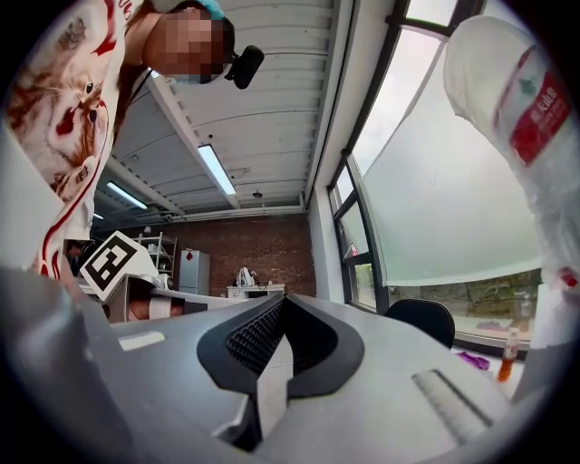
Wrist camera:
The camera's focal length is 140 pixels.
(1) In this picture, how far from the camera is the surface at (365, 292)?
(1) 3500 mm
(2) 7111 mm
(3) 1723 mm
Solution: 3
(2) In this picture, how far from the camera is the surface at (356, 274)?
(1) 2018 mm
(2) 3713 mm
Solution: 1
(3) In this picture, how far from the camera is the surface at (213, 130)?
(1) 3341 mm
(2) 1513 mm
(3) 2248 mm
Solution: 2
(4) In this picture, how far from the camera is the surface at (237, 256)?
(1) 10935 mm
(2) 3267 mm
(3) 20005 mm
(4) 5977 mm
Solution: 2
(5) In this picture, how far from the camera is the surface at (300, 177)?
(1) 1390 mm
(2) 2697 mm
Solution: 2
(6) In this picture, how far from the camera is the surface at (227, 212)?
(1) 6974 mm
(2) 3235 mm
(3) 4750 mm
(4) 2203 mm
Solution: 2
